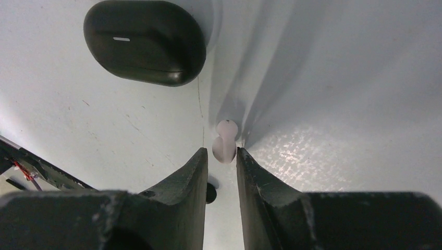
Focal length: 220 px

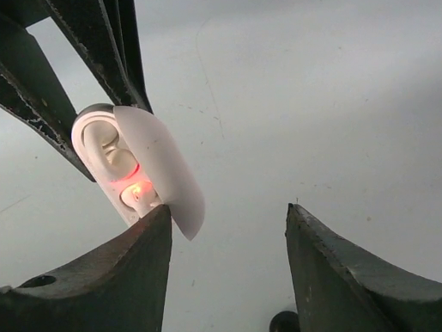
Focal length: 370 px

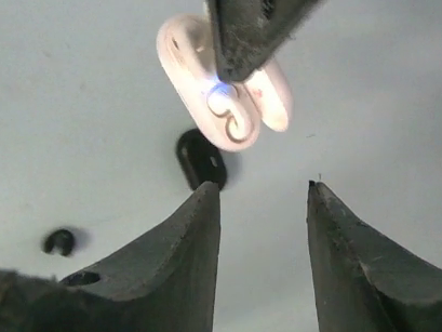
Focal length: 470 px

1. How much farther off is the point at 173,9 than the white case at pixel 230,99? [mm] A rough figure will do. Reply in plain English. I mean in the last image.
Looks like 218 millimetres.
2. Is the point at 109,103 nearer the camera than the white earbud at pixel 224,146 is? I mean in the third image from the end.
no
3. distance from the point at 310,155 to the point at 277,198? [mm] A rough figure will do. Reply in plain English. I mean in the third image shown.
I'd say 59 millimetres.
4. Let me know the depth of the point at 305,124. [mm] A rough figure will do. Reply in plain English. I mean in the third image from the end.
Roughly 117 millimetres.
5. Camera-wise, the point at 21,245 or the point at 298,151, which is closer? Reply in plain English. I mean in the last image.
That's the point at 21,245.
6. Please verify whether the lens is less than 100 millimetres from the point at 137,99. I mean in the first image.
no
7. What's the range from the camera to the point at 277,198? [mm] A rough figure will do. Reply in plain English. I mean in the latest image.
Roughly 491 millimetres.
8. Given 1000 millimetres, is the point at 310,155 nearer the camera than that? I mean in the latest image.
yes
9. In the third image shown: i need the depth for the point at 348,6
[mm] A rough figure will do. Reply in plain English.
About 482 millimetres.
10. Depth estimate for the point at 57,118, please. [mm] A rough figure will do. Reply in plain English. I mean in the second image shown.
The camera is 150 millimetres from the point at 57,118.
